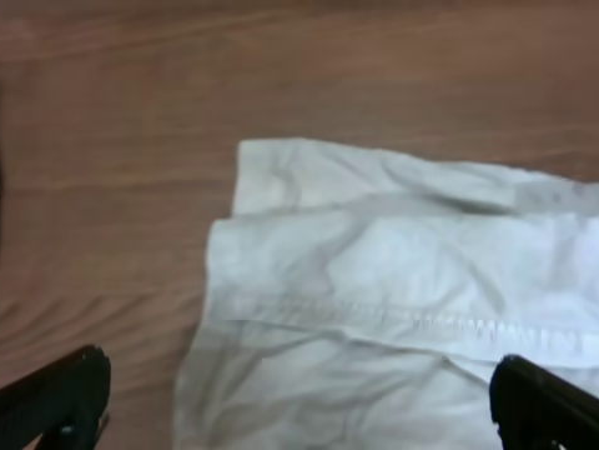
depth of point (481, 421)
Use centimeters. around 28.4 cm
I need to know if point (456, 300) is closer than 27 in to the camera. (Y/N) Y
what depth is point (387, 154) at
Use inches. around 12.3 in
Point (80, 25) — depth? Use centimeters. around 36.7 cm
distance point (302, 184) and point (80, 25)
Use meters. around 0.253 m
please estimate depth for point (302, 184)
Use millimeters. around 326 mm
